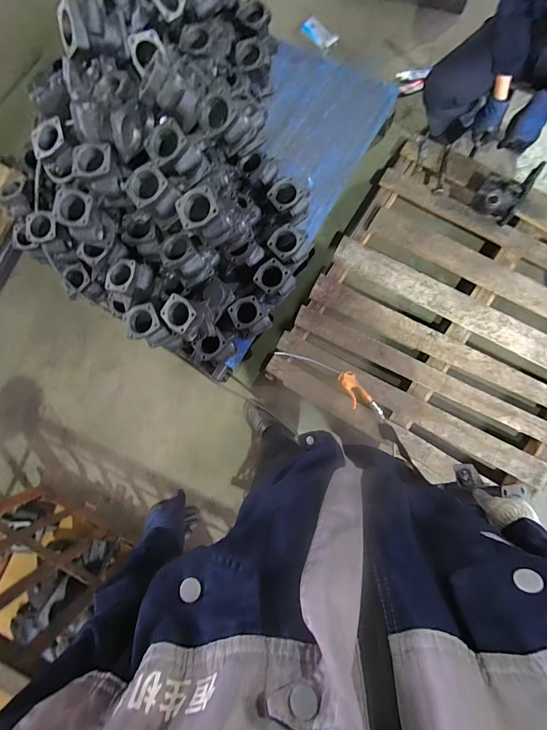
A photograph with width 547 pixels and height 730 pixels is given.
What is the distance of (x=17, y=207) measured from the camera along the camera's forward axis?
1176 mm

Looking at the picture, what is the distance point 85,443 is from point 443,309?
1.511 m

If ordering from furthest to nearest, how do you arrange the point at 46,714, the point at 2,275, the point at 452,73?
1. the point at 2,275
2. the point at 452,73
3. the point at 46,714

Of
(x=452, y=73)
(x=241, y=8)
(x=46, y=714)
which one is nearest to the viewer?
(x=46, y=714)

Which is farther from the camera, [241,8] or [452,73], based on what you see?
[241,8]

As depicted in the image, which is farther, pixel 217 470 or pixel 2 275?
pixel 2 275

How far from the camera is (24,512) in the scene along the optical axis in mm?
1254

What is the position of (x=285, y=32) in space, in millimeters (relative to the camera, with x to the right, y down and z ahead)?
(50, -1419, 1496)

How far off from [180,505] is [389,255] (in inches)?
43.27

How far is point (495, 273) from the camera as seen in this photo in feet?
3.967

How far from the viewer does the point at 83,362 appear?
60.27 inches

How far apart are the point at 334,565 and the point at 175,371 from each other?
4.300 ft

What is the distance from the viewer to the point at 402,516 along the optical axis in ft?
0.897

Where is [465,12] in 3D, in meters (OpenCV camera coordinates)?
(0.796, -1.460, 1.453)

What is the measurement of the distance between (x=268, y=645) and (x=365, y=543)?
8.6 centimetres

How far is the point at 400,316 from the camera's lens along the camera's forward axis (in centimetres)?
121.2

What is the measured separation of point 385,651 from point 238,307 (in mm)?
1042

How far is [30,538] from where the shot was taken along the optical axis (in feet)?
3.940

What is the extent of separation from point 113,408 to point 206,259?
798 mm

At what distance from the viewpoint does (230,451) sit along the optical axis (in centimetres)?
138.8

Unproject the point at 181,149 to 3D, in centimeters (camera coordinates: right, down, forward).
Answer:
(-23.3, -54.7, 89.2)

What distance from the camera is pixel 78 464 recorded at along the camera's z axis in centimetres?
150.9

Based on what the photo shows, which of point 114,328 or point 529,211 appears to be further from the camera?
point 114,328
